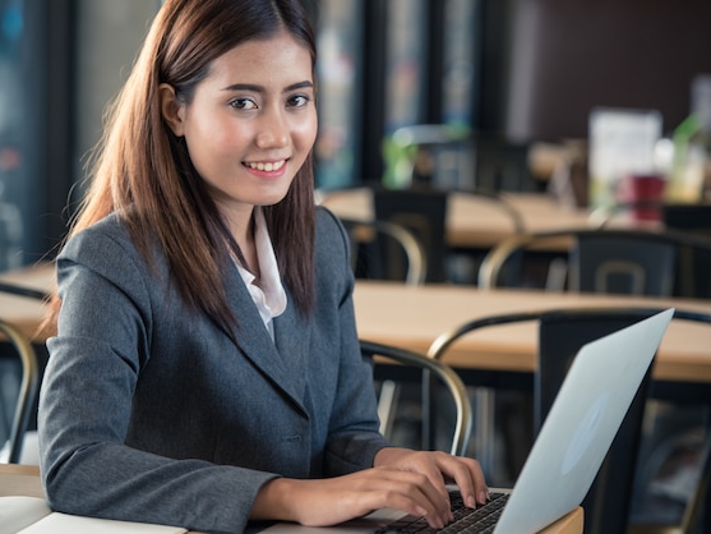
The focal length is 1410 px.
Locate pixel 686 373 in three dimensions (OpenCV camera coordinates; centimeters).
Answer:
(54, 17, 230)

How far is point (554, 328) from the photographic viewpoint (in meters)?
2.01

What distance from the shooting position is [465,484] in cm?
136

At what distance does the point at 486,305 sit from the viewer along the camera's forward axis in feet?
9.14

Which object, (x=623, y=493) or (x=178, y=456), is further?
(x=623, y=493)

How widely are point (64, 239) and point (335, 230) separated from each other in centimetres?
34

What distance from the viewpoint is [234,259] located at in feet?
5.13

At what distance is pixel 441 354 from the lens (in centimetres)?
211

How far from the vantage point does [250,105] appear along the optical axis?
150 centimetres

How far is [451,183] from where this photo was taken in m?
6.39

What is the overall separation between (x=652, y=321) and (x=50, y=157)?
8.89 feet

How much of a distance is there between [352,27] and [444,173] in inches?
49.6

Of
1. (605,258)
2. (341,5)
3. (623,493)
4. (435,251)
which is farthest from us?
(341,5)

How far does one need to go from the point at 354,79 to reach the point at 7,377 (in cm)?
392

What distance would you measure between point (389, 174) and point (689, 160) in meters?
2.81

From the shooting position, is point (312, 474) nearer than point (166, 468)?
No

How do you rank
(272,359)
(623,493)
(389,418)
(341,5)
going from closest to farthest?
(272,359) → (623,493) → (389,418) → (341,5)

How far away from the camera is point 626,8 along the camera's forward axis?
8474 millimetres

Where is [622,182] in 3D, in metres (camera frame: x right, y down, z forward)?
(0.83, -0.27, 4.41)

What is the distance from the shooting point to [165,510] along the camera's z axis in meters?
1.28

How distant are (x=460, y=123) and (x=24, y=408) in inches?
337

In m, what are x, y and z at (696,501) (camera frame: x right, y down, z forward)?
(0.54, 0.37, 2.24)

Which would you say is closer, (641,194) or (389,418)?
(389,418)
